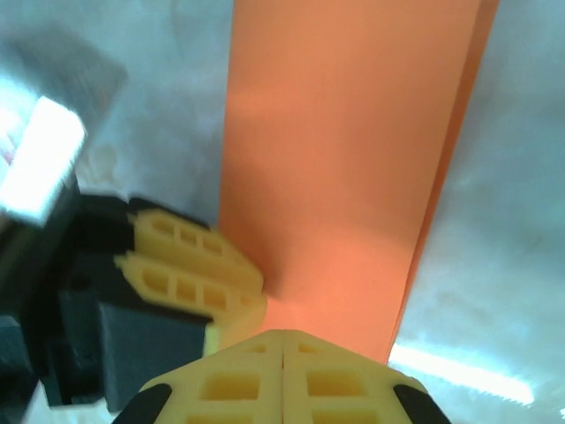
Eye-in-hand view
Operator: From the camera's point of view, is the spot at pixel (192, 404) more than 100 millimetres away?
Robot: no
Operator: From the camera's point of view, is the spot at pixel (229, 90) more than 300 millimetres away?
Robot: no
Operator: From the camera's point of view, is the spot at pixel (377, 259) more than 200 millimetres away?
Robot: no
Operator: From the camera's point of view, is the spot at pixel (128, 189) more than 400 millimetres away?
Robot: no
Operator: From the camera's point of view, is the spot at pixel (503, 111) more than 200 millimetres away?
Robot: no
Operator: From the camera's point of view, is the spot at pixel (79, 225) more than 50 millimetres away?
Robot: yes
